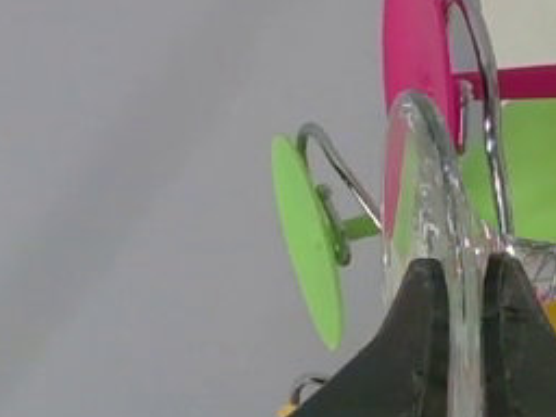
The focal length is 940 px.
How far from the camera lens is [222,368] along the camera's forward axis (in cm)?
86.0

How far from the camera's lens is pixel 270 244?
0.863 meters

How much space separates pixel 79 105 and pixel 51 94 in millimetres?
23

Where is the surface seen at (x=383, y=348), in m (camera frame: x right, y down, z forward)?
(0.012, 0.015, 0.103)

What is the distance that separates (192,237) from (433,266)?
2.356ft

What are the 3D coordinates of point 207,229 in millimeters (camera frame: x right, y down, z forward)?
(-56, 17, 849)

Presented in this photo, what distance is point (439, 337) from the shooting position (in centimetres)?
10.5

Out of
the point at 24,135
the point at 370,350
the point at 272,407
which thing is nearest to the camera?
the point at 370,350

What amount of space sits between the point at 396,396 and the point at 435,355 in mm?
12

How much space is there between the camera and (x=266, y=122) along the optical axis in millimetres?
854

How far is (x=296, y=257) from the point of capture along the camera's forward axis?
1.134 ft

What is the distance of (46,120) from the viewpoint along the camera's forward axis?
0.813 meters

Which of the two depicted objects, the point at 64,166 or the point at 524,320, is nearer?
the point at 524,320

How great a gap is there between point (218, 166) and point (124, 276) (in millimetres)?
121

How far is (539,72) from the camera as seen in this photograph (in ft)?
0.776

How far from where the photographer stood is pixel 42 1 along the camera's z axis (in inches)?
31.68

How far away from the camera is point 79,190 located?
2.698ft

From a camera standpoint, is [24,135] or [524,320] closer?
[524,320]

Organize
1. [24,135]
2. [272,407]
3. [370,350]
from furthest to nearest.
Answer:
1. [272,407]
2. [24,135]
3. [370,350]

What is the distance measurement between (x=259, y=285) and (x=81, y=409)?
17.5cm

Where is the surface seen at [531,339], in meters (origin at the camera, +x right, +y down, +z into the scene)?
(0.028, 0.015, 0.102)

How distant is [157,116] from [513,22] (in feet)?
1.070

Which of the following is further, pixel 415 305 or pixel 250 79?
pixel 250 79
